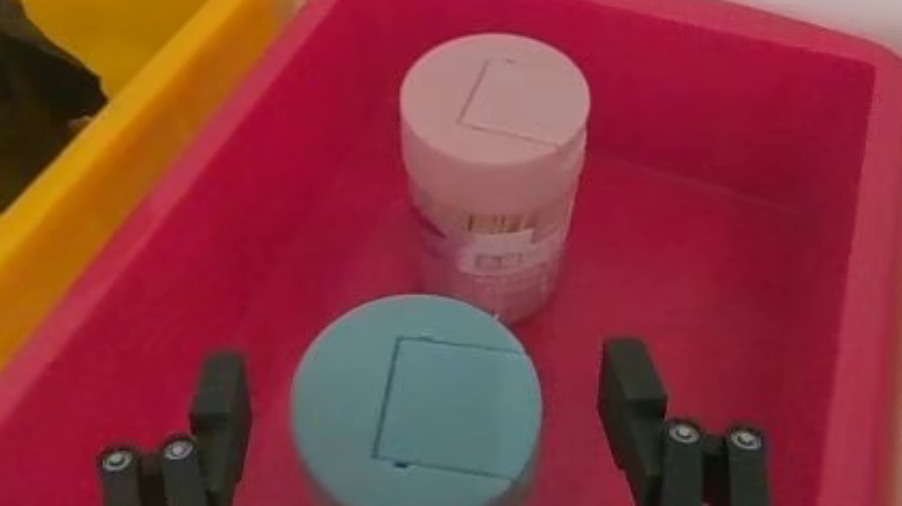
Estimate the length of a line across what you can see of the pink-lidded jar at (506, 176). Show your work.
Real size ≈ 4.6 cm
Endpoints: (405, 165), (577, 185)
Size in pixels = √((577 − 405)² + (185 − 165)²) = 173 px
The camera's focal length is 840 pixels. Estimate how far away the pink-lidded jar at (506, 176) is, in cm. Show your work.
Depth = focal length × real size ÷ size in pixels = 840 × 4.6 ÷ 173 = 22.3 cm
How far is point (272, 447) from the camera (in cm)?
24.2
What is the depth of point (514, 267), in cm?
23.8
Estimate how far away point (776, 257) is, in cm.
27.6
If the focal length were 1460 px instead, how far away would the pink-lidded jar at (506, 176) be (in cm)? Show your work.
Depth = focal length × real size ÷ size in pixels = 1460 × 4.6 ÷ 173 = 38.8 cm
